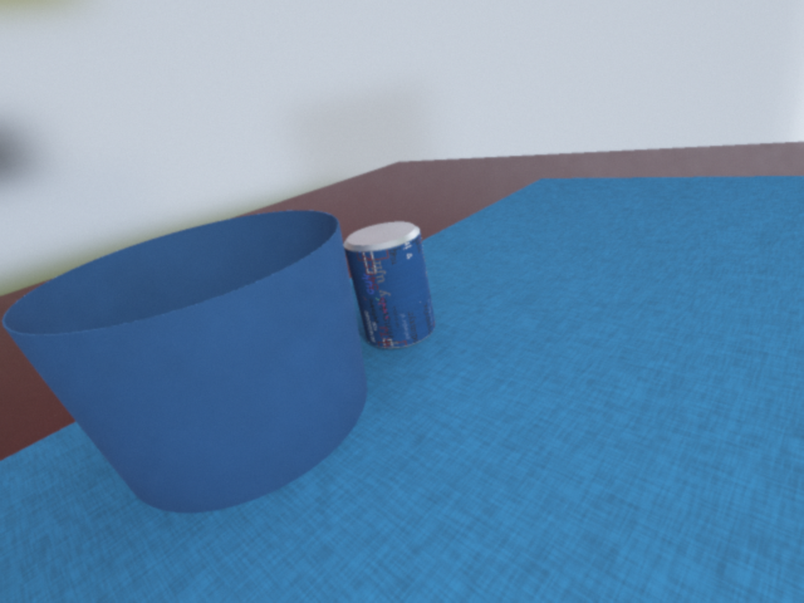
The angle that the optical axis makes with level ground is 25 degrees.
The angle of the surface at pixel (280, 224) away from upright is 3 degrees.
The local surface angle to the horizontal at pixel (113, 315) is 86 degrees.
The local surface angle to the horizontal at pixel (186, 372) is 87 degrees.
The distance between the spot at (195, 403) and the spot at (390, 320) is 201 mm.
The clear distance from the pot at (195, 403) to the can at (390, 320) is 18 mm.
